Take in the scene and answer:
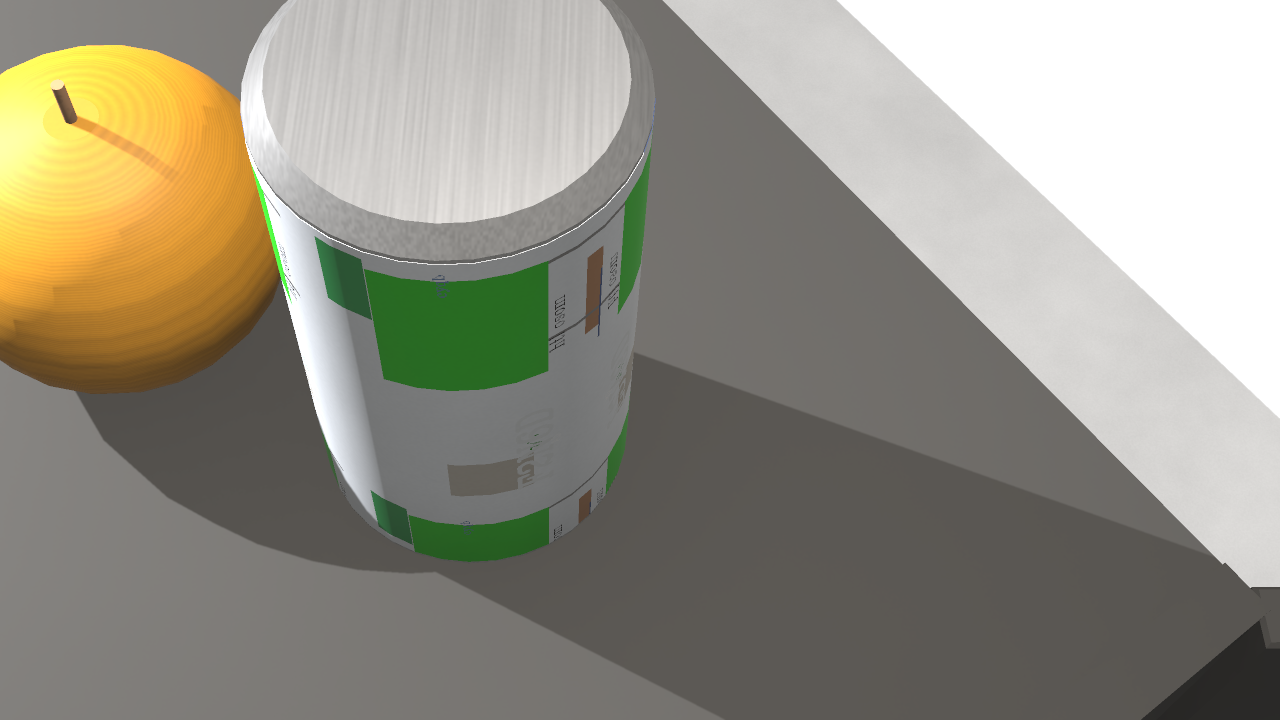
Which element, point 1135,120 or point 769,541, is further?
point 1135,120

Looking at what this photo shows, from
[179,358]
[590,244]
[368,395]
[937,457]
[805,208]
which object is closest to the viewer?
[590,244]

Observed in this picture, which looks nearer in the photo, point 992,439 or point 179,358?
point 179,358

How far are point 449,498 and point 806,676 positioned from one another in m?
0.084

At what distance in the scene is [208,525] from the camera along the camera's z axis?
345 millimetres

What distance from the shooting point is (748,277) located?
1.261 ft

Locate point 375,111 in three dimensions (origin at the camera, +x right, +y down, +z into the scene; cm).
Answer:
(-4.1, -3.9, 25.0)

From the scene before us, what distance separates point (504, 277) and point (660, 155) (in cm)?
16.0

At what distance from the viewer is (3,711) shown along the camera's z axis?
32.3cm

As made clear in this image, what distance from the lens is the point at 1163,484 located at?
2.083 feet

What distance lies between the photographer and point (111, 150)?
12.26 inches

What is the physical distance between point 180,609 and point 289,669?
0.089 feet

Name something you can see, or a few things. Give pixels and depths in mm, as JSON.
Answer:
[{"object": "can", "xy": [459, 252], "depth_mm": 241}]

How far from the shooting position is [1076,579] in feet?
1.144

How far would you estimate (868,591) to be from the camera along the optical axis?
0.345m

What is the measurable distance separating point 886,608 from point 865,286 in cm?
8.2

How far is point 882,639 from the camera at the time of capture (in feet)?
1.114

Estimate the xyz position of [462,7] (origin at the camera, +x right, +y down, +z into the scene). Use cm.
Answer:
(-2.9, -5.7, 26.2)
